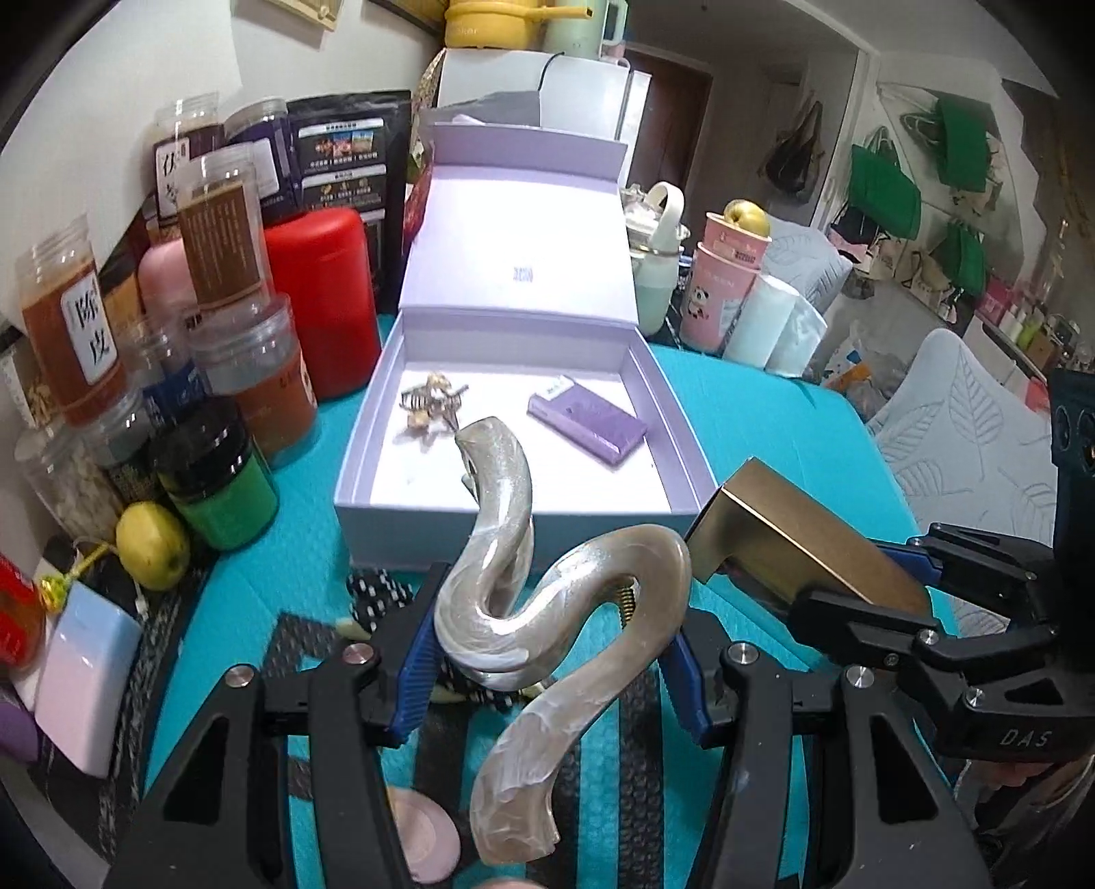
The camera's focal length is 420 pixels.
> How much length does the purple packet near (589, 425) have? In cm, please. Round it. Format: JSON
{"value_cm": 8}
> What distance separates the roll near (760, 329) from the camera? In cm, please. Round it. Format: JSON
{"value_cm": 46}
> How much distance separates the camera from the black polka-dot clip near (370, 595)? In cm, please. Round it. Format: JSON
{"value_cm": 18}
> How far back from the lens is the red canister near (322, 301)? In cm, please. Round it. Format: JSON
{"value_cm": 27}
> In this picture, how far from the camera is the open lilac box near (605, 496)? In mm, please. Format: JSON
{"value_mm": 300}
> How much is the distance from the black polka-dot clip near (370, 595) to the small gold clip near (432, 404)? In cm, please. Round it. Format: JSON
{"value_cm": 16}
